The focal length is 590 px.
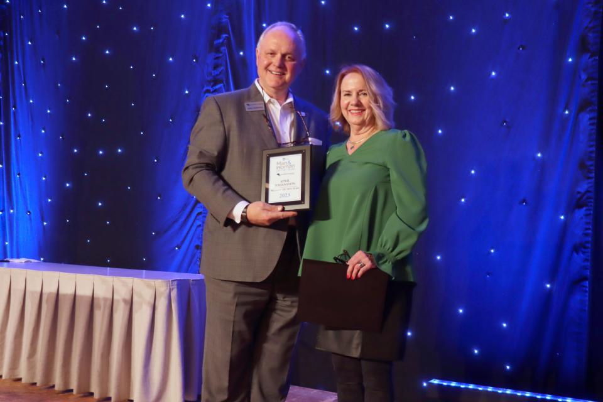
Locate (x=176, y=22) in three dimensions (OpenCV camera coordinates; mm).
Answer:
(-795, -1129, 3729)

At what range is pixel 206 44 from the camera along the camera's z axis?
3.57 m

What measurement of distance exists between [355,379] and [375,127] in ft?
2.59

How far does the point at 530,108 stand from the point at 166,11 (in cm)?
234

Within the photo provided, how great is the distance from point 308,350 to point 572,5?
6.99ft

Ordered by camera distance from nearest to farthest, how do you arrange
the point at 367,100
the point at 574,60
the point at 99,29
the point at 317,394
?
the point at 367,100, the point at 574,60, the point at 317,394, the point at 99,29

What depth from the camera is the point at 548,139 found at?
2646 millimetres

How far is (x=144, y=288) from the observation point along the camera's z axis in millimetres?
2703

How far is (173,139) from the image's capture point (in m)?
3.70

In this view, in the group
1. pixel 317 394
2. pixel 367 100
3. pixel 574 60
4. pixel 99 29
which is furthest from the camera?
pixel 99 29

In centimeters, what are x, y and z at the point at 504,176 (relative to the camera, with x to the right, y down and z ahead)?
(94, -11, 274)

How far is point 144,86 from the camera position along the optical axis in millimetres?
3865

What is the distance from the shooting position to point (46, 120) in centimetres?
434

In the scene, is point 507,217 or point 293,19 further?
point 293,19

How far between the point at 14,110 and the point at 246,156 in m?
3.23

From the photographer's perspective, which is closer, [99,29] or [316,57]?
[316,57]

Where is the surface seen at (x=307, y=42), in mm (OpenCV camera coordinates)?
(33, -868, 3217)

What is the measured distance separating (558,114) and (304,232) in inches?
54.7

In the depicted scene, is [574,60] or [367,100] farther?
[574,60]

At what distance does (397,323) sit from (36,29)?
3857mm

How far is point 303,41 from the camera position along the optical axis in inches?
84.3

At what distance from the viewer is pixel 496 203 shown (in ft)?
9.04

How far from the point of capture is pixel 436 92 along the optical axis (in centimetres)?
291
